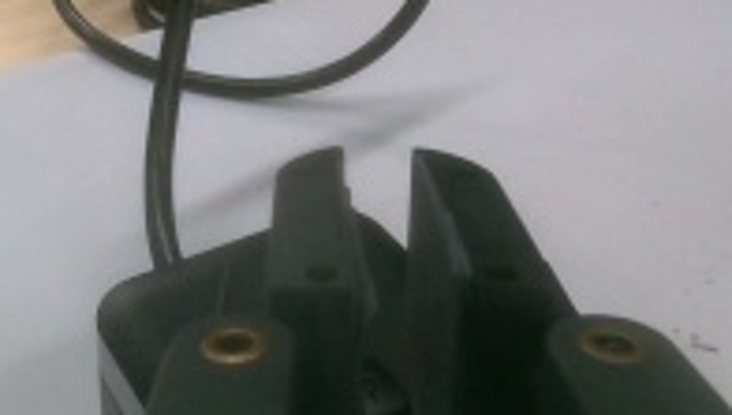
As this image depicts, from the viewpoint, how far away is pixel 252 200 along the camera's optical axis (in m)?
0.251

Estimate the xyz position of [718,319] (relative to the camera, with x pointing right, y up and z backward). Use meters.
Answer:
(0.101, -0.032, -0.245)

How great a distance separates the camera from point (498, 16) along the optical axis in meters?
0.379

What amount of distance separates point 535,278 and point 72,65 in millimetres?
251

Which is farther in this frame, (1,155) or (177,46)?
(1,155)

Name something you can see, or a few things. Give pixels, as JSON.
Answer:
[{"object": "block", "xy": [255, 282]}]

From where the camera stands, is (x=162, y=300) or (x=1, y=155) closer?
(x=162, y=300)

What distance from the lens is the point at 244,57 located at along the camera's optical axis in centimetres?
31.4

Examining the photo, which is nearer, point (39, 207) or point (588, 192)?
point (39, 207)

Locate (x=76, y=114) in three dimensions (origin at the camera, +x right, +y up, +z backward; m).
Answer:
(-0.099, 0.032, -0.268)

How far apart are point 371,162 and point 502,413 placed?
0.649 ft

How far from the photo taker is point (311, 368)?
7.9 cm

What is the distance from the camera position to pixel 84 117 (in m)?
0.268

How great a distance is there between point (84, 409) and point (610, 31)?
0.980 ft

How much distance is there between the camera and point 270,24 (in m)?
0.337

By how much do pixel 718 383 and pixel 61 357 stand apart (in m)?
0.171

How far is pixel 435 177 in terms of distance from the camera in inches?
3.96

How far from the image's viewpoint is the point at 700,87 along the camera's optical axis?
1.168 ft
